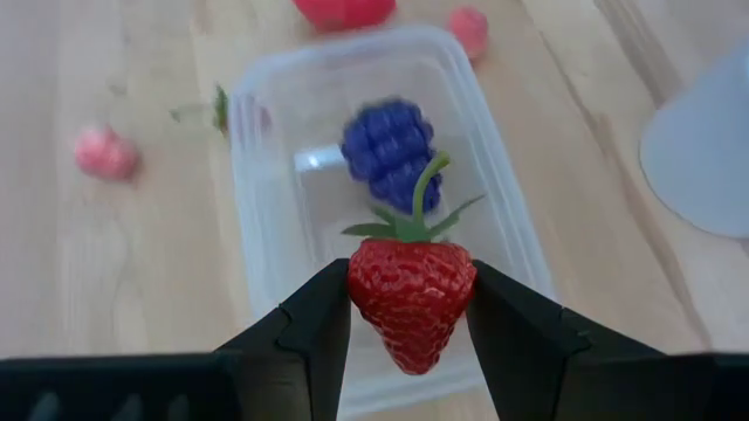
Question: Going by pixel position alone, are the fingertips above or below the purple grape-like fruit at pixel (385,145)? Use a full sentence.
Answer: In the picture, the fingertips are below the purple grape-like fruit at pixel (385,145).

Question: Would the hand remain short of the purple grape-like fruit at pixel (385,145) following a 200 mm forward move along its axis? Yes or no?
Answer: No.

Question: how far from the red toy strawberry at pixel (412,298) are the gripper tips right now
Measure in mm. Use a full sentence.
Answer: From the fingertips, the distance to the red toy strawberry at pixel (412,298) comes to 23 mm.

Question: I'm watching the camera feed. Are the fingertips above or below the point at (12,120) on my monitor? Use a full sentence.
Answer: In the photo, the fingertips are below the point at (12,120).

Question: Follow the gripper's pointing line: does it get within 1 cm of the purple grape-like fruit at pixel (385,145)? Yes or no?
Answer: No.

